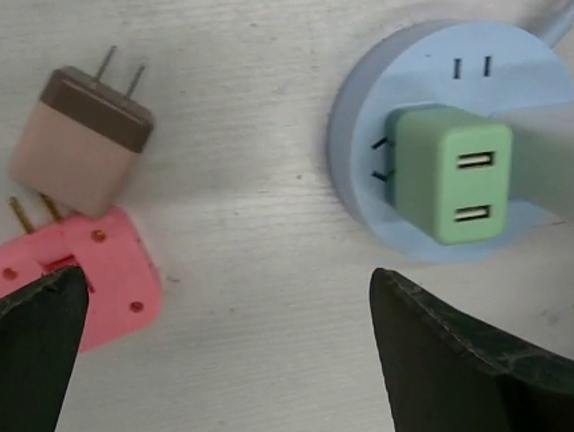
[INFO] nearer to lens (pixel (195,331) / pixel (547,59)): pixel (547,59)
[INFO] nearer to lens (pixel (464,428) / pixel (410,11)): pixel (464,428)
[INFO] nearer to lens (pixel (148,32) / pixel (321,365)): pixel (148,32)
[INFO] camera range to pixel (2,19): 19cm
